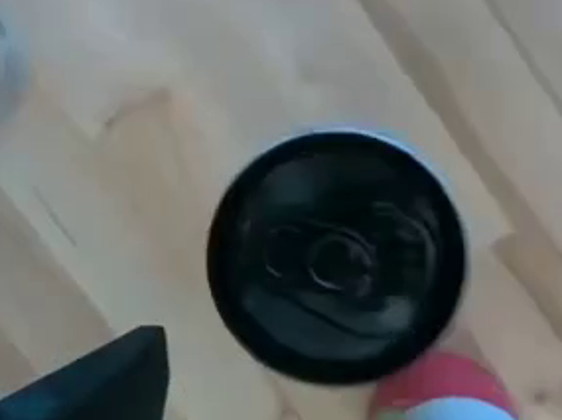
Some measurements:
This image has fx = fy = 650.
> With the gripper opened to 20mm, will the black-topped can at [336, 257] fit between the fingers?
No
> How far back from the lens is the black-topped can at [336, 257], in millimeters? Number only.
135
